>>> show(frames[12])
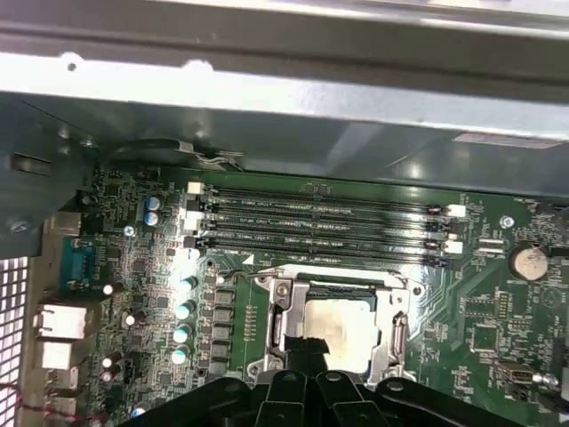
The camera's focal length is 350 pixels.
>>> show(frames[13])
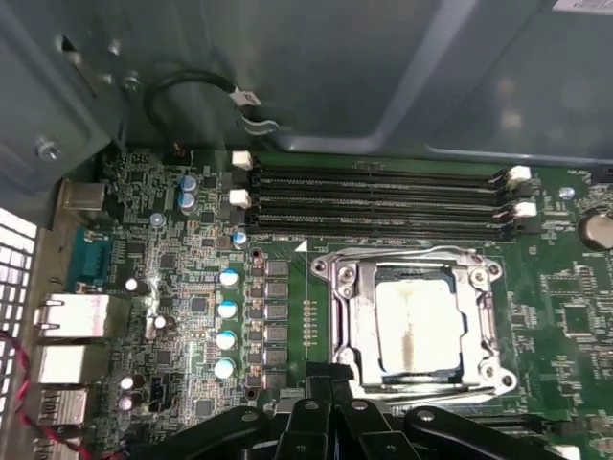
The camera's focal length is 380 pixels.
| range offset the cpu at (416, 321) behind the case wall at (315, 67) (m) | 0.032 |
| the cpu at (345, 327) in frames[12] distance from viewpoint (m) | 0.210 |
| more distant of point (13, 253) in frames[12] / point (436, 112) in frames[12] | point (13, 253) in frames[12] |
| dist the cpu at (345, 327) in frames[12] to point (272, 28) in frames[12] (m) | 0.181 |
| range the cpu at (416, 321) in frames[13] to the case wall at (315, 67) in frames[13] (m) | 0.126 |
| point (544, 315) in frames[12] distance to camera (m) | 0.220 |
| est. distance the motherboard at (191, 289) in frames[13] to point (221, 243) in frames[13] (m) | 0.027 |
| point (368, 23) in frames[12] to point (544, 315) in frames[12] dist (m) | 0.236 |
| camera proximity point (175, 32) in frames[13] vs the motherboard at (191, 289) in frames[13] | point (175, 32) in frames[13] |
